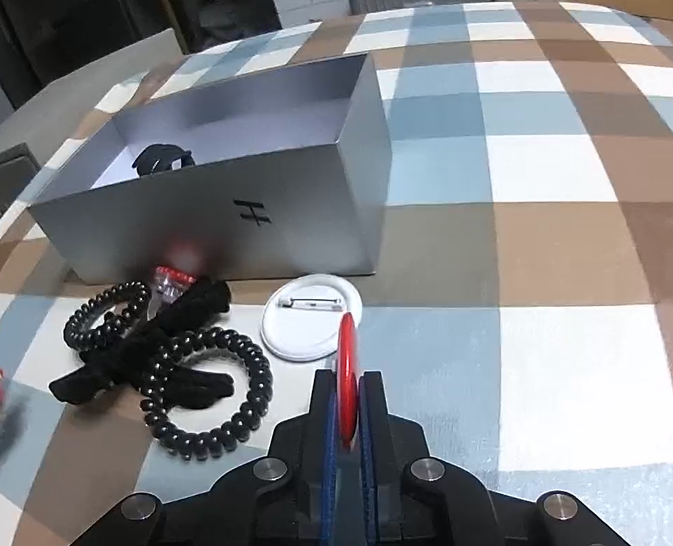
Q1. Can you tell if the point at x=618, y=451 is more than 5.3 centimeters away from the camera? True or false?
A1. True.

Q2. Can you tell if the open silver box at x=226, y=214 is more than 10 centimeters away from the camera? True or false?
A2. True.

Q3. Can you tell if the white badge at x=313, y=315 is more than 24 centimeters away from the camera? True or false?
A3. False.

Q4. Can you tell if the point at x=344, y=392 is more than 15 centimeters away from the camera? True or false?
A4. False.

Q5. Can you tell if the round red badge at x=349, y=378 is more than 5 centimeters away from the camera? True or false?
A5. True.

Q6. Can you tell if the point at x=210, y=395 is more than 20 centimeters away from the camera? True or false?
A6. False.

